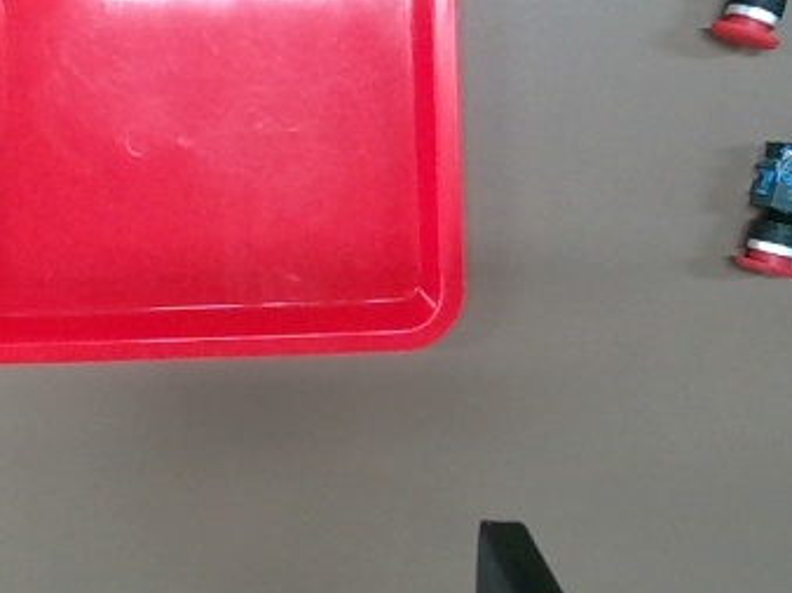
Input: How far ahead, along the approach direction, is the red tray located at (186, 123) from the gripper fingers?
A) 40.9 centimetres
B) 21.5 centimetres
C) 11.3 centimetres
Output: A
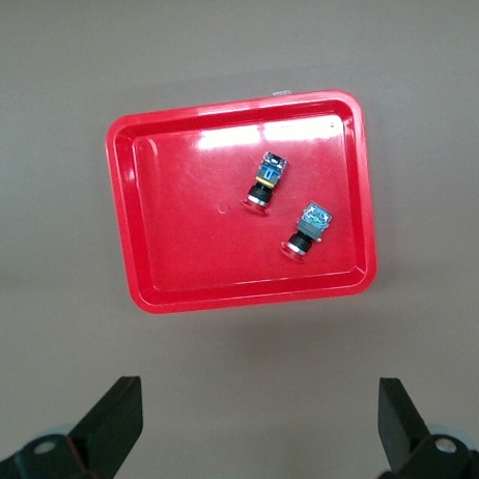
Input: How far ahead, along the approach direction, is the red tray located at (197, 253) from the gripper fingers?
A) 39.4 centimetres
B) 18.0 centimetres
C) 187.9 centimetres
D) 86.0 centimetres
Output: A
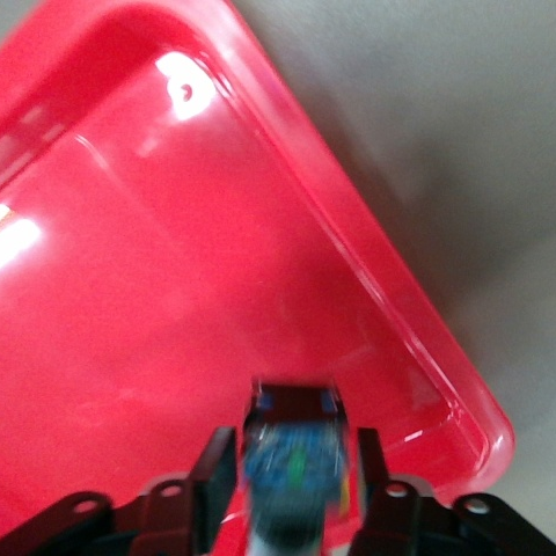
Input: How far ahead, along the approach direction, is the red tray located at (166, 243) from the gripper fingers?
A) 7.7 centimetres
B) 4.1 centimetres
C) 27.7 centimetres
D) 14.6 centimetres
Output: B
